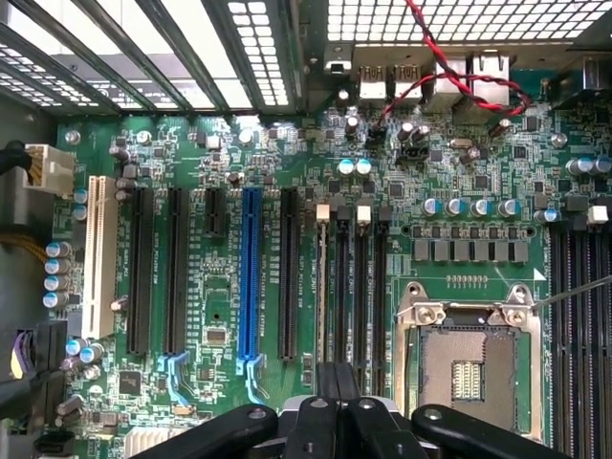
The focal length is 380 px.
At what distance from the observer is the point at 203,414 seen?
20.4 cm

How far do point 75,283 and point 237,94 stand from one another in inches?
5.46

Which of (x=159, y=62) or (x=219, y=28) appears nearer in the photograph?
(x=219, y=28)

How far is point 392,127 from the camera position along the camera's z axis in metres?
0.21

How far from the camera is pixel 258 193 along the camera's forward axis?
20.2 cm

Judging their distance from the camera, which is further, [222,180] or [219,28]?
[222,180]

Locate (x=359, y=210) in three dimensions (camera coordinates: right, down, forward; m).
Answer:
(0.027, -0.011, 0.187)

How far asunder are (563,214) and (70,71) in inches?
10.00

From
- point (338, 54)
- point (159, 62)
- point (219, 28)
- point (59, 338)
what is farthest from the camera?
point (59, 338)

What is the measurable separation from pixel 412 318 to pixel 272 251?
0.275 feet

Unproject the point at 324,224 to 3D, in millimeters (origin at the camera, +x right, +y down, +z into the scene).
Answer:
(10, -5, 192)

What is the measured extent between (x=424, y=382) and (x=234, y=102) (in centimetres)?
17.9

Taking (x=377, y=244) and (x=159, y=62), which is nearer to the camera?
(x=159, y=62)

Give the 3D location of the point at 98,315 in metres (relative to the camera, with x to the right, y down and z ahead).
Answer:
(-0.107, 0.042, 0.194)

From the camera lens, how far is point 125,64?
16.1 cm

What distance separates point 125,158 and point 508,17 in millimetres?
199

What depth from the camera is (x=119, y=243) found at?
0.21 meters

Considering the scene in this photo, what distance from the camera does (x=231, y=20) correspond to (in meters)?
0.12

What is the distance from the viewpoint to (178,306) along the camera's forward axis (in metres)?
0.20

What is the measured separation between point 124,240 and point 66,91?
81 mm

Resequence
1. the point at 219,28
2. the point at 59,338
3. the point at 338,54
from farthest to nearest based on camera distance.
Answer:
the point at 59,338 > the point at 338,54 > the point at 219,28

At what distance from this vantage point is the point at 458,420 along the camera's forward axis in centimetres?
9.4

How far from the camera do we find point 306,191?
20.8 centimetres
